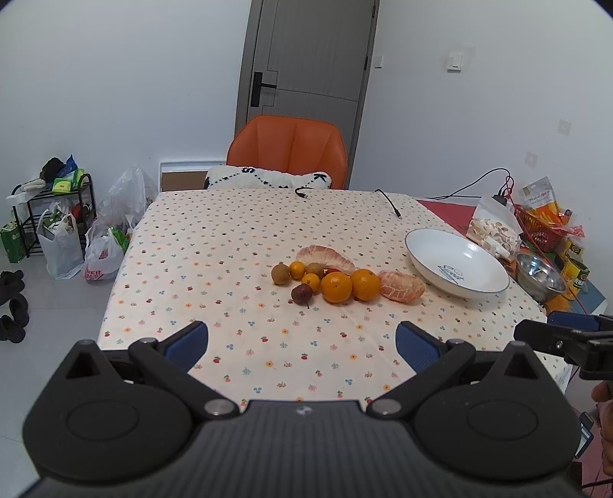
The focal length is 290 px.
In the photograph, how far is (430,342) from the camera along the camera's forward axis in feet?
0.346

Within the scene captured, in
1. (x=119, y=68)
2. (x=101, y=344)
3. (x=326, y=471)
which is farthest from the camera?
(x=119, y=68)

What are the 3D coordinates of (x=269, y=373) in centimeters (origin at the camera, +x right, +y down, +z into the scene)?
(-3.2, 11.1, 25.3)

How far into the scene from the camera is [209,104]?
4.978 ft

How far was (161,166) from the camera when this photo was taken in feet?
5.211

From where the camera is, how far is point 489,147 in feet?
3.093

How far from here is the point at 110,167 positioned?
147.4 cm

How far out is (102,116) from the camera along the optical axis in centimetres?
128.4

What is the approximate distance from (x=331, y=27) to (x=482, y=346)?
1.986 meters

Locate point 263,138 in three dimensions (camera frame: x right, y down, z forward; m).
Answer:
(-0.163, -0.466, 1.064)

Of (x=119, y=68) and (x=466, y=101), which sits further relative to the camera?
(x=119, y=68)

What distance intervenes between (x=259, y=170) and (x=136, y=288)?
78.6cm

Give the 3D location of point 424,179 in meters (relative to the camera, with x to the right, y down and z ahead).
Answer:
(0.627, -0.396, 1.357)

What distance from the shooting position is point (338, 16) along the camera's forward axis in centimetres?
139.8

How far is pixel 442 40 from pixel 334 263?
1432 millimetres

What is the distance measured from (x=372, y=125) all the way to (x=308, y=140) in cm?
91.3

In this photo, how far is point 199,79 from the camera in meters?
1.407

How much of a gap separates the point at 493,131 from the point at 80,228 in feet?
7.449

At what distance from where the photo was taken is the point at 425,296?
1.281 ft

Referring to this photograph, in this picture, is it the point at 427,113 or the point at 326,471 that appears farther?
the point at 427,113

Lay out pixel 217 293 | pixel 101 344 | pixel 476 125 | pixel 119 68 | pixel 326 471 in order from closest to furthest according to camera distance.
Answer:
pixel 326 471, pixel 101 344, pixel 217 293, pixel 476 125, pixel 119 68

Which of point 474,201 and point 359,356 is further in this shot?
point 474,201

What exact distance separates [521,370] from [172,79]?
1.895m
